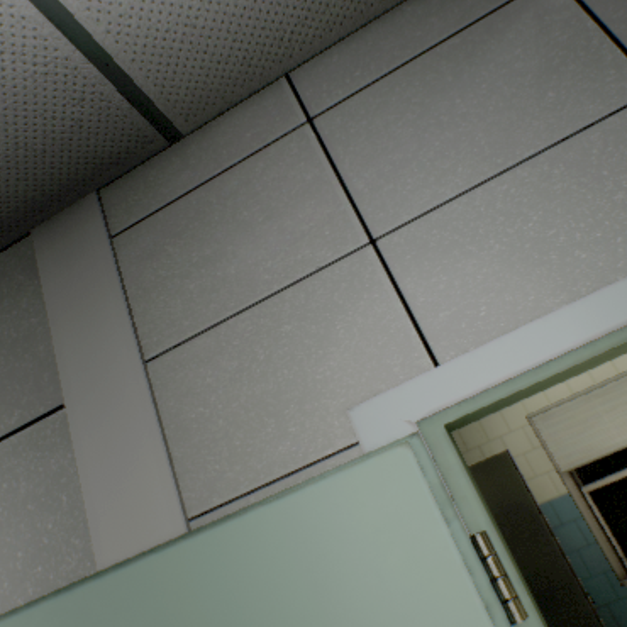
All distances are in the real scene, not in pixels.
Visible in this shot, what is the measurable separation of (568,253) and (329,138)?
0.77 metres

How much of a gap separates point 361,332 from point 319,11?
0.99 m

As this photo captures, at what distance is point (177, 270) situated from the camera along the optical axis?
1.72m

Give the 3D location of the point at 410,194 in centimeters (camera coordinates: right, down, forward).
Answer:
(27, -34, 154)

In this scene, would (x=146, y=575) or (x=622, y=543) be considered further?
(x=622, y=543)

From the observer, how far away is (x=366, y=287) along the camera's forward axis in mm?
1500

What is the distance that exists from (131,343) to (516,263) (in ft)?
3.73

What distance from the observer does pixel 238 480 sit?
1459mm

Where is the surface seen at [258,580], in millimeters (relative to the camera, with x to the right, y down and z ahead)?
(-127, 600, 1222)

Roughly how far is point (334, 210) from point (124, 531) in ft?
3.56

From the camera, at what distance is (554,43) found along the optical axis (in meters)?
1.53

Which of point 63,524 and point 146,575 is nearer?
point 146,575

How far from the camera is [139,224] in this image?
72.0 inches

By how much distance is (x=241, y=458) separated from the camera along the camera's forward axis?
4.84 feet

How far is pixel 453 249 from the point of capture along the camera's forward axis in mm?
1452

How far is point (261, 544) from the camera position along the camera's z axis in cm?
125

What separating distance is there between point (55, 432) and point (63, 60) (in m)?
1.11

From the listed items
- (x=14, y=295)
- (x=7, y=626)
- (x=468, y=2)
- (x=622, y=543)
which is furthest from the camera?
(x=622, y=543)

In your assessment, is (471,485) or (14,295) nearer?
(471,485)

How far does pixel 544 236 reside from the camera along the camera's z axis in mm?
1387

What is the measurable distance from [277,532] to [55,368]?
99cm

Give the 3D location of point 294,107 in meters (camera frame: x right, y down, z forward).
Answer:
(-0.07, -0.67, 1.76)

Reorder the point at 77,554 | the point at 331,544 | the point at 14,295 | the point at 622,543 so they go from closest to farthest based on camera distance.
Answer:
1. the point at 331,544
2. the point at 77,554
3. the point at 14,295
4. the point at 622,543
